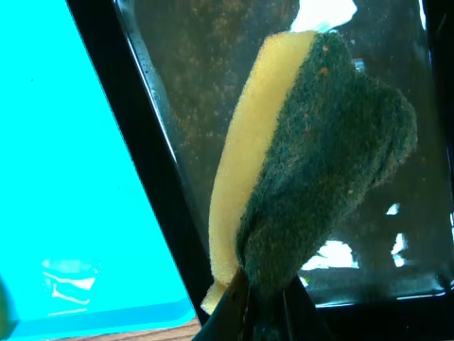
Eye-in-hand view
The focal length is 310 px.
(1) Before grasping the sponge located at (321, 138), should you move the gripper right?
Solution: yes
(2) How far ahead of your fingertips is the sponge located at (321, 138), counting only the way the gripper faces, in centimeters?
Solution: 1.9 centimeters ahead.
